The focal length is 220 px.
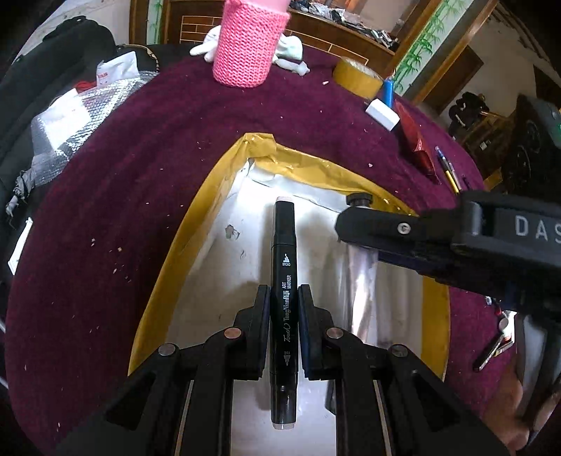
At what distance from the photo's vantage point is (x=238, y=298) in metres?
0.130

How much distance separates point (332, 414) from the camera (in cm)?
10.8

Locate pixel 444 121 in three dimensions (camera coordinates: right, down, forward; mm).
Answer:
(3188, -2272, 2856)

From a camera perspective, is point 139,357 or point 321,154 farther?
point 321,154

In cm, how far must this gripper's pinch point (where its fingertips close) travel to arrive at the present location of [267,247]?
3.4

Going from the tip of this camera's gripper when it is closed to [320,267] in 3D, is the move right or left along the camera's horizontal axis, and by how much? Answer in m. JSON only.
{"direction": "right", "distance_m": 0.028}

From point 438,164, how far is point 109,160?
1.690 ft

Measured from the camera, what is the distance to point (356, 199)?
11.8cm

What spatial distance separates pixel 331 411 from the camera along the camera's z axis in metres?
0.106

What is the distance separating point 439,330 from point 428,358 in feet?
0.079

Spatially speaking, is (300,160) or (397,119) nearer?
(300,160)

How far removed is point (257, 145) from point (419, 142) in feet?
0.883

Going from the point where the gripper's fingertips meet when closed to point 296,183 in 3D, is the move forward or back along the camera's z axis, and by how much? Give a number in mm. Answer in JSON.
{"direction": "forward", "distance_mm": 28}

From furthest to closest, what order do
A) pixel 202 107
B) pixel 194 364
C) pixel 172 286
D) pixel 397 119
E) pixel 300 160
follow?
pixel 397 119, pixel 202 107, pixel 300 160, pixel 172 286, pixel 194 364

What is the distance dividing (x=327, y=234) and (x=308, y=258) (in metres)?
0.027

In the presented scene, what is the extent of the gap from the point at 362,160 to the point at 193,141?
18.8 cm

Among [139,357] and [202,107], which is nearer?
[139,357]

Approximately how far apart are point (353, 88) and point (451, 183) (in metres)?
0.266

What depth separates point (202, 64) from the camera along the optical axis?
0.235 m

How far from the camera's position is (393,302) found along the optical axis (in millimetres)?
156

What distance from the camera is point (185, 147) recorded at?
16.7 cm

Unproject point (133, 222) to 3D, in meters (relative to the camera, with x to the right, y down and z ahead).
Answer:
(-0.107, -0.011, 0.129)

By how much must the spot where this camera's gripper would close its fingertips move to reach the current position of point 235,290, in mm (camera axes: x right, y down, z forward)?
(-29, -1, 0)

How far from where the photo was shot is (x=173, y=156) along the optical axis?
16.0cm

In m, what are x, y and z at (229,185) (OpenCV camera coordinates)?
(-0.034, -0.034, 0.134)

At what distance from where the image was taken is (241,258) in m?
0.140

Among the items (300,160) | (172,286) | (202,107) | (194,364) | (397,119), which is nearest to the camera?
(194,364)
